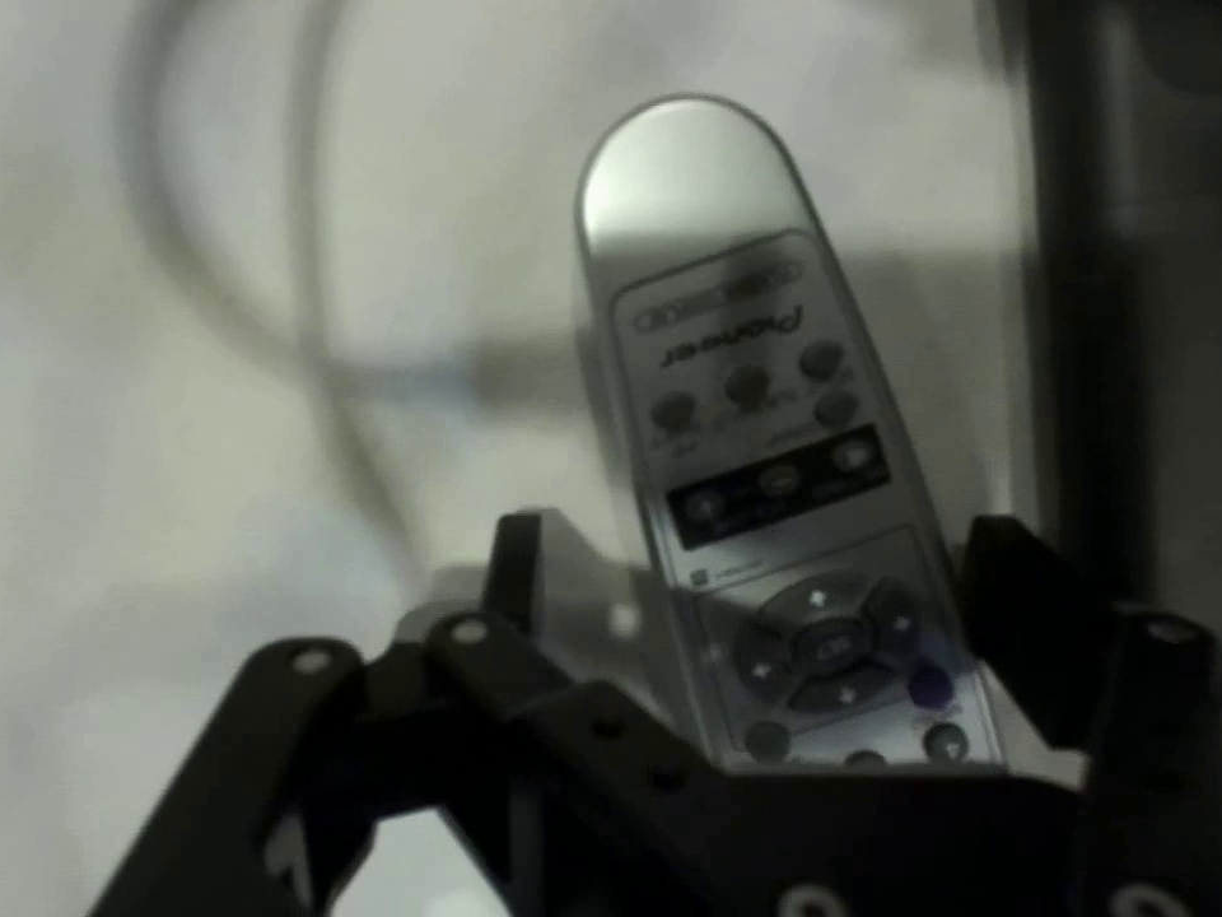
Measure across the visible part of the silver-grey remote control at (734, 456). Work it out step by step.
Real size ≈ 4.5 cm
Edges: (634, 484), (896, 412)
Size in the image = √((896 - 634)² + (484 - 412)²) = 272 px
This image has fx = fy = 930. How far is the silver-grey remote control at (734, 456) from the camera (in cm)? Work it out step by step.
Depth = focal length × real size / size in the image = 930 × 4.5 / 272 = 15.4 cm
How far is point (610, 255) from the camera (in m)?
0.155
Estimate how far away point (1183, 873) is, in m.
0.072
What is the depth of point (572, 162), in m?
0.162
